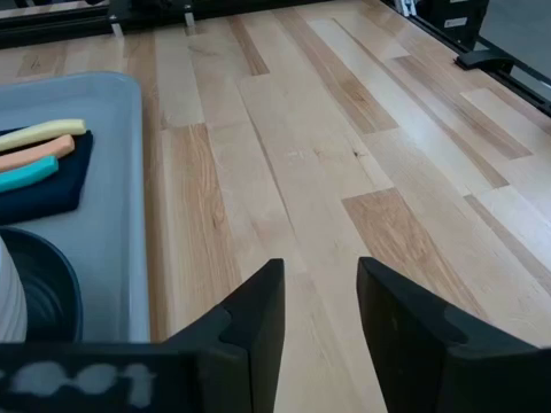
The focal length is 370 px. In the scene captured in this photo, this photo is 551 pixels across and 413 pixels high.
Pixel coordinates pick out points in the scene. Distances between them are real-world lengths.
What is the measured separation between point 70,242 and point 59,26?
0.429m

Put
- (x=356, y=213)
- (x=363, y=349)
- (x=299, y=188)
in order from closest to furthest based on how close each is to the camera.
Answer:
(x=363, y=349) → (x=356, y=213) → (x=299, y=188)

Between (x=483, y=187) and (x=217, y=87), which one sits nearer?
(x=483, y=187)

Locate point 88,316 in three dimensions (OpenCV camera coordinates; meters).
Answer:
(-0.113, 0.067, 0.229)

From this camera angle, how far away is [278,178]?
0.310 m

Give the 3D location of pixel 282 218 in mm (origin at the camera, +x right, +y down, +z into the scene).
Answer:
(6, 9, 278)

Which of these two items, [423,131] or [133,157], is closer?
[133,157]

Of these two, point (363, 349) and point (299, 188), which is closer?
point (363, 349)

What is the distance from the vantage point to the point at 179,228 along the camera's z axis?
27.8 cm

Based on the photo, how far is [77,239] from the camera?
0.898 feet

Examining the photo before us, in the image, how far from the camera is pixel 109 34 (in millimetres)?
560

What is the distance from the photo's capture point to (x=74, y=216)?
29.1cm

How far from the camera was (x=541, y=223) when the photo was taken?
10.16 inches

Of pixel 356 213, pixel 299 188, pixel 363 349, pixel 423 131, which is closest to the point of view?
pixel 363 349

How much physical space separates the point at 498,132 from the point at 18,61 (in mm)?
595

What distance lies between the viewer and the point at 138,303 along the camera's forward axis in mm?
206

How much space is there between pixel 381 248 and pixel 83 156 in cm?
26.6

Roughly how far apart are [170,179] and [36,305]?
0.455 feet

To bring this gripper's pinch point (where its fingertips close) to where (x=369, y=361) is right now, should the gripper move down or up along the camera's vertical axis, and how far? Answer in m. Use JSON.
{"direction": "down", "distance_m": 0.065}

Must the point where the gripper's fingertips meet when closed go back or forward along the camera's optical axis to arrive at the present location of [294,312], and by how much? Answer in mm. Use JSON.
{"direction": "forward", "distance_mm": 115}

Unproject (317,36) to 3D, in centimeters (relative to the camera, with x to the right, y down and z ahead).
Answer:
(5.9, -23.6, 51.3)

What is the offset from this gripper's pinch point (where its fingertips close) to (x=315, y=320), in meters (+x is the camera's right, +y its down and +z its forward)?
(0.009, 0.047, 0.109)

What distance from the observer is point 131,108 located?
0.363 metres

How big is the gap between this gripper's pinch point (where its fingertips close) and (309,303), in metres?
0.124

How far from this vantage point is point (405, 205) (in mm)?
279

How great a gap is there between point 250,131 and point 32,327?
0.768 feet

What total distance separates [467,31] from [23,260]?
79.7 centimetres
